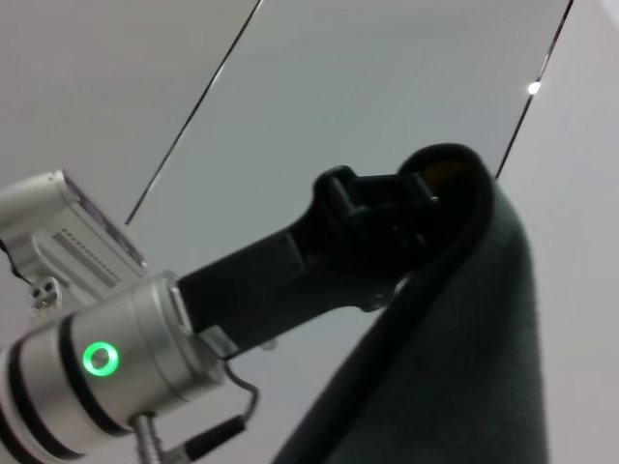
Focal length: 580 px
Operator: Looking at this photo, is pixel (590, 277) or pixel (333, 80) farther from where the picture was taken?
A. pixel (590, 277)
B. pixel (333, 80)
Robot: B
Operator: Looking at this photo, is pixel (567, 158) or pixel (27, 114) farther from where the picture was taken?
A. pixel (27, 114)
B. pixel (567, 158)
Robot: B
Operator: Looking at this photo, is pixel (231, 178) or pixel (583, 43) farther from where the picture was taken?
A. pixel (583, 43)
B. pixel (231, 178)
Robot: A
Operator: What is the Euclidean distance between pixel (590, 277) and pixel (583, 43)?
A. 133 mm
B. 378 mm
C. 224 mm
D. 636 mm
Robot: B
Operator: What distance is there between pixel (567, 158) and pixel (462, 91)?
A. 371 mm
B. 253 mm
C. 172 mm
D. 117 mm
Robot: C
Operator: How far does the camera sit from pixel (462, 91)?
A. 1660 mm
B. 801 mm
C. 3440 mm
Robot: B
